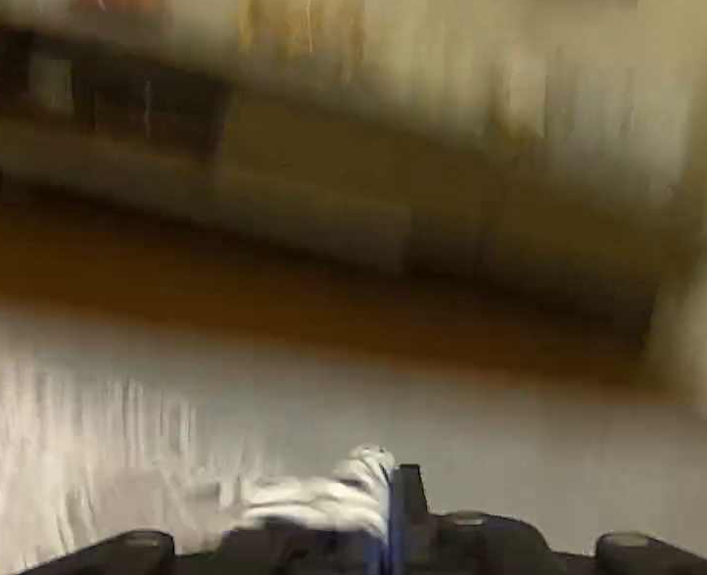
between the surface at (389, 14) and the surface at (199, 291) which is further from camera
Answer:
the surface at (389, 14)
between the surface at (274, 449) and the surface at (675, 315) which is further from camera
Answer:
the surface at (675, 315)
between the surface at (49, 470) and the surface at (674, 321) which is further from camera
Answer:
the surface at (674, 321)
Guess how far the surface at (384, 306) is from the lens. (in m)
Answer:
1.51 m
Work out how far the surface at (675, 315) is from the surface at (199, 291). (in m)
Answer:
1.19 m
What is the Euclidean distance between the surface at (49, 470) and the surface at (274, 449)? (in m)
Answer:
0.12 m
